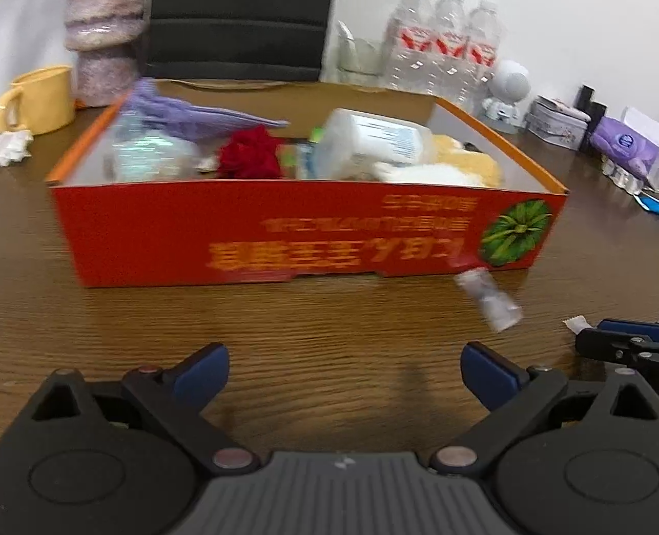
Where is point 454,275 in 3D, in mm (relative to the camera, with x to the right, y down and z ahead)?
(88, 6, 260)

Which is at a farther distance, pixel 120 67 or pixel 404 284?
pixel 120 67

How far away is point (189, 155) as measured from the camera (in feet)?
0.798

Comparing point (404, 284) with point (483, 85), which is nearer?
point (404, 284)

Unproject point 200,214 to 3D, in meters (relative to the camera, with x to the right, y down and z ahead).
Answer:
(-0.065, -0.026, 0.185)

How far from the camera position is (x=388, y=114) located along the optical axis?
401mm

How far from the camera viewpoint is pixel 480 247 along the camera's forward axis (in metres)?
0.246

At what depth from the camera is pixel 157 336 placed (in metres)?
0.187

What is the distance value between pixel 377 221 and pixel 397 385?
8.9 cm

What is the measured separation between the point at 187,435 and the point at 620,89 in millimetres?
1012

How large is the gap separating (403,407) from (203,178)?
0.225 m

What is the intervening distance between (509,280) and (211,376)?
0.225 m

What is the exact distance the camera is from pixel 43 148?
347 millimetres

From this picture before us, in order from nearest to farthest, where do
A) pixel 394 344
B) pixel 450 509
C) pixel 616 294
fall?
pixel 450 509
pixel 394 344
pixel 616 294

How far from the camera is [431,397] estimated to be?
7.11 inches

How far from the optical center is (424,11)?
0.501 metres

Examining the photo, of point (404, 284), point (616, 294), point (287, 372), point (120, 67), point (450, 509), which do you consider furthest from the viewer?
point (120, 67)

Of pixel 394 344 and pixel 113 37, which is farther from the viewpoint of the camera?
pixel 113 37

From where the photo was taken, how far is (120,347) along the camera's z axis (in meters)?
0.177

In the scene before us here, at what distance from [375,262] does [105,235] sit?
15.8cm

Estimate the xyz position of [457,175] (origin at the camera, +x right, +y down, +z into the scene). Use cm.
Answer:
(9.5, -6.9, 27.0)

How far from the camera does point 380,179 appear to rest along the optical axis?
268 millimetres

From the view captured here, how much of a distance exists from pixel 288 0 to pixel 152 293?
42.1 cm
